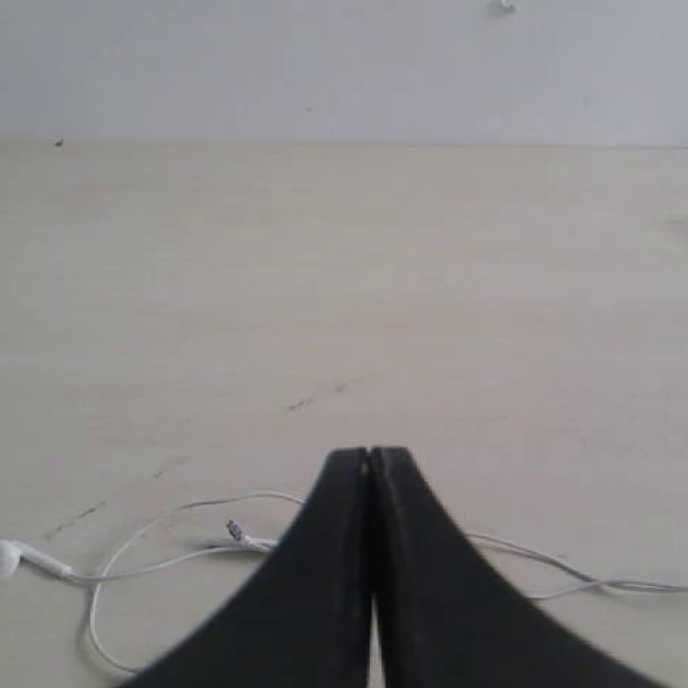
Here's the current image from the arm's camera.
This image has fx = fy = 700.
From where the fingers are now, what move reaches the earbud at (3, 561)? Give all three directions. 14.9 cm left, 12.8 cm down, 13.8 cm forward
